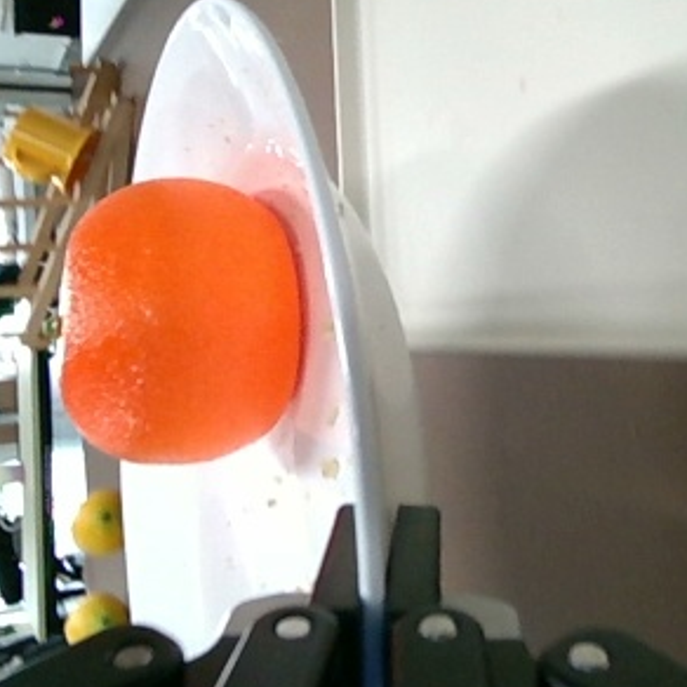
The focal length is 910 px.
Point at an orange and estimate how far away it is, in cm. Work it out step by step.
Location: (182, 285)
Edges: (179, 463), (186, 181)
Size in the image = √((186 − 179)² + (463 − 181)²) = 282 px
Physical size ≈ 7.1 cm
Distance = focal length × physical size / size in the image = 910 × 7.1 / 282 = 22.9 cm
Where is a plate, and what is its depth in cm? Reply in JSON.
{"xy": [229, 532], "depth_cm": 27.5}
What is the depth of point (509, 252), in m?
0.31
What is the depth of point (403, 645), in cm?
11.4
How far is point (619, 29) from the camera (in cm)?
26.2
